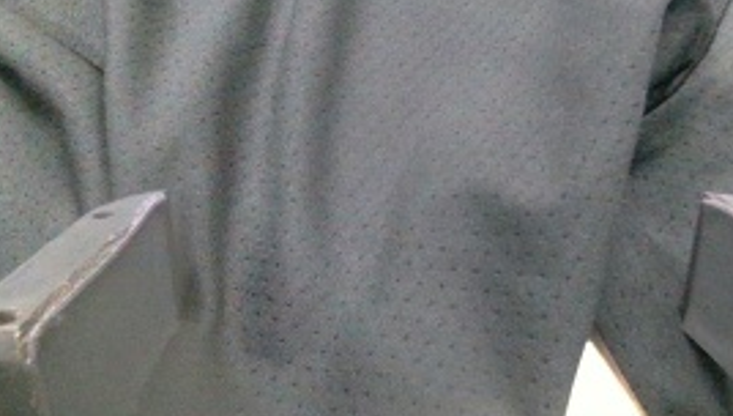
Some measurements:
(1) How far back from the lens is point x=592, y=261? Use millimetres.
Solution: 93
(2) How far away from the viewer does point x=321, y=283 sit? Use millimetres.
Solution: 96
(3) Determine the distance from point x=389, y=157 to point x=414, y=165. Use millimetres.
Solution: 5
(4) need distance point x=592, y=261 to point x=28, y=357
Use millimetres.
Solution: 76
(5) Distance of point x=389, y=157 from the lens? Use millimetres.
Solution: 106
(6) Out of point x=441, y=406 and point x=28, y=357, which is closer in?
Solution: point x=28, y=357
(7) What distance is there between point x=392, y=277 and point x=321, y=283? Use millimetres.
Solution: 11
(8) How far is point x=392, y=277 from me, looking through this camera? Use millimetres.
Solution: 95
